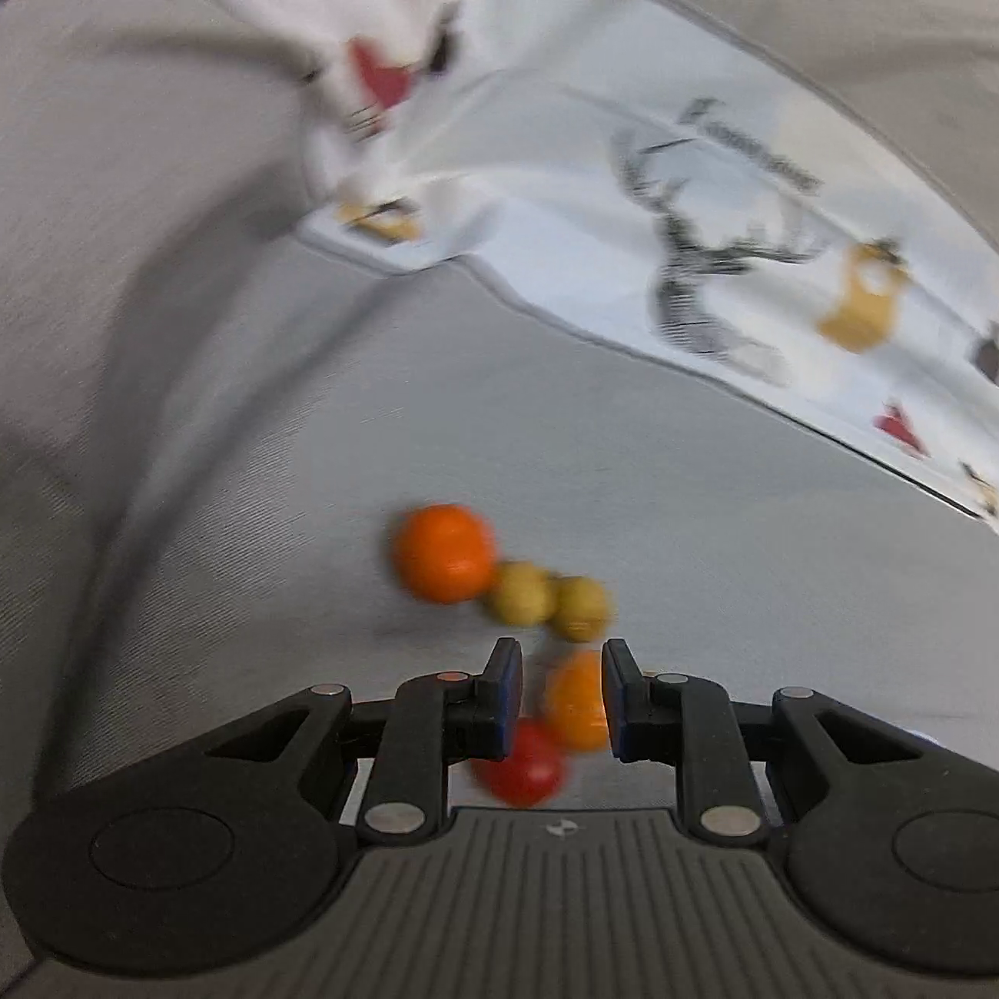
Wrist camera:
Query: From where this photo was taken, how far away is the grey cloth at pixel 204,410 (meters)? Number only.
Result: 0.212
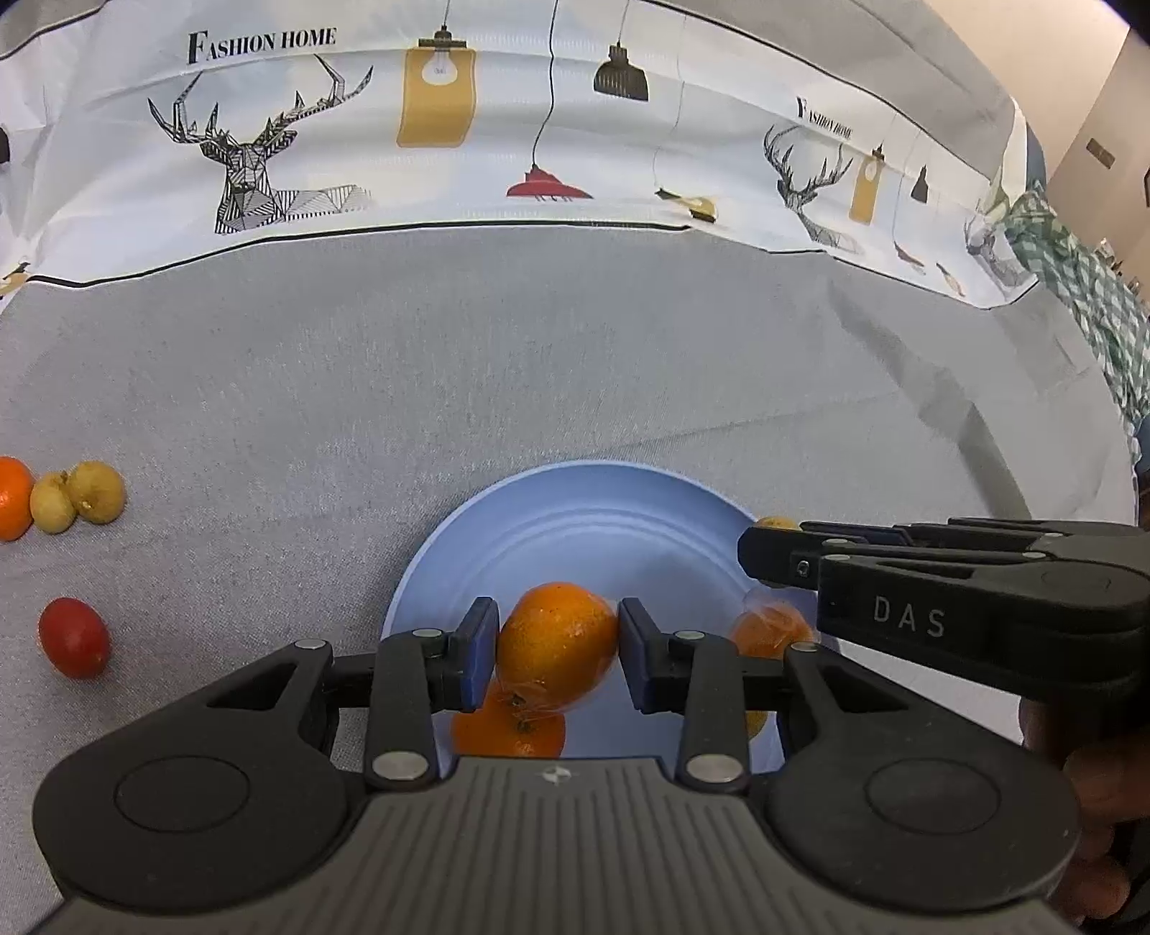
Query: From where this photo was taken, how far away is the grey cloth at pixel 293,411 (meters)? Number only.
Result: 0.240
